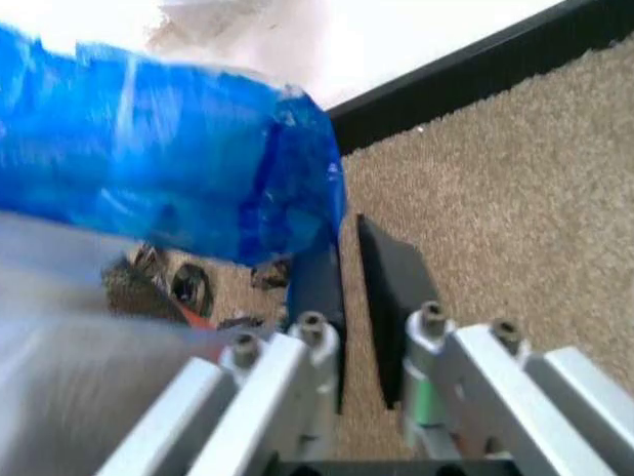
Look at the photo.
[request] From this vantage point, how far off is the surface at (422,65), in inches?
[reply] 12.4 in
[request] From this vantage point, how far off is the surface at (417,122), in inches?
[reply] 13.7 in
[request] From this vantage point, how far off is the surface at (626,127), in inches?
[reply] 10.7 in
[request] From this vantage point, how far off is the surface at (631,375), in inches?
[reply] 8.5 in
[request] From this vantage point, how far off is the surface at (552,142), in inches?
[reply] 11.5 in
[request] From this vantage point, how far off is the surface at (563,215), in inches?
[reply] 10.5 in
